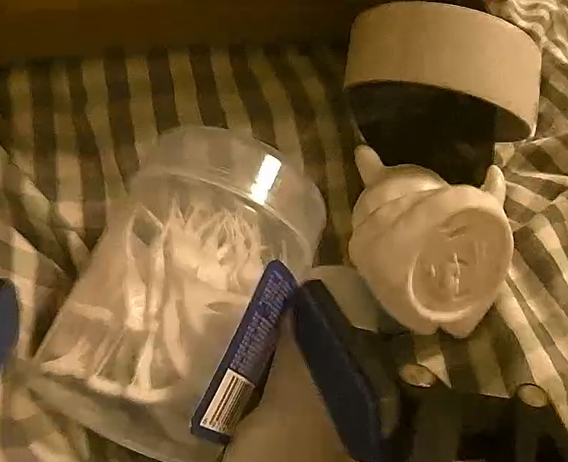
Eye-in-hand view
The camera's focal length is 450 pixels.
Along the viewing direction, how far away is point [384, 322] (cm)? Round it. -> About 15 centimeters from the camera.
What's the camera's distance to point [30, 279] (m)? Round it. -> Roughly 0.12 meters from the viewpoint.
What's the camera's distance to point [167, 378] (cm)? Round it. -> I'd say 10 centimeters.
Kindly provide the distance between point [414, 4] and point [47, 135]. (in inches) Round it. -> Just about 6 inches.
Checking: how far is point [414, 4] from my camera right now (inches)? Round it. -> It's 6 inches away.
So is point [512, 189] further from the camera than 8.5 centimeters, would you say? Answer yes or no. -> Yes
